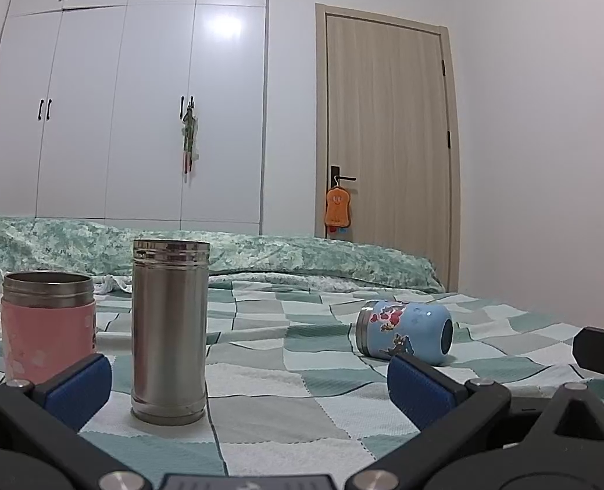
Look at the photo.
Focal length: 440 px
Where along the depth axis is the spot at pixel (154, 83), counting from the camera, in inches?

about 89.7in

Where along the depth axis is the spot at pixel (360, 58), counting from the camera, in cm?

about 252.2cm

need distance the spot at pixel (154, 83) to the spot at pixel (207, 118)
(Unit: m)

about 0.387m

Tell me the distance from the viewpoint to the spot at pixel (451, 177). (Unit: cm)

about 262.3cm

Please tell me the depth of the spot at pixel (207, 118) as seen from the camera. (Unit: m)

about 2.336m

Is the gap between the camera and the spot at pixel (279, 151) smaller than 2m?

no

